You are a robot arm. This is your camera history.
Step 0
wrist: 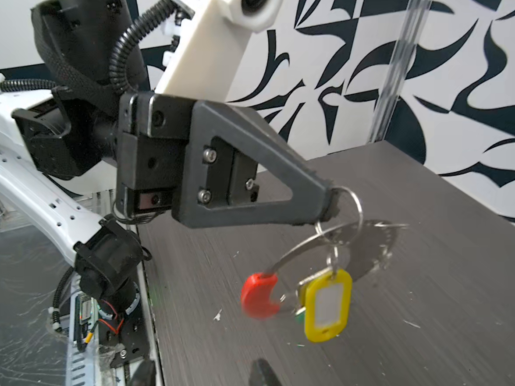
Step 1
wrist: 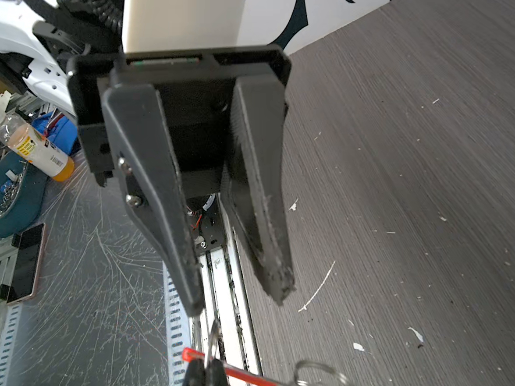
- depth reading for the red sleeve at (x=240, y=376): 0.345 m
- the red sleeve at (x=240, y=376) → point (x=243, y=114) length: 0.325 m
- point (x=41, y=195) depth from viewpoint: 0.643 m
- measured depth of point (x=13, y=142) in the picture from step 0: 0.287 m
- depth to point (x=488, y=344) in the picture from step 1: 0.332 m
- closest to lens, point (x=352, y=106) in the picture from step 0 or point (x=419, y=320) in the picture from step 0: Point (x=419, y=320) in the picture from step 0
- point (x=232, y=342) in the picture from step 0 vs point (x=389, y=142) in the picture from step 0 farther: Point (x=389, y=142) in the picture from step 0
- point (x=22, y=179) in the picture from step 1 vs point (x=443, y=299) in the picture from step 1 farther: Point (x=22, y=179) in the picture from step 1
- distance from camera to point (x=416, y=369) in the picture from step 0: 0.437 m
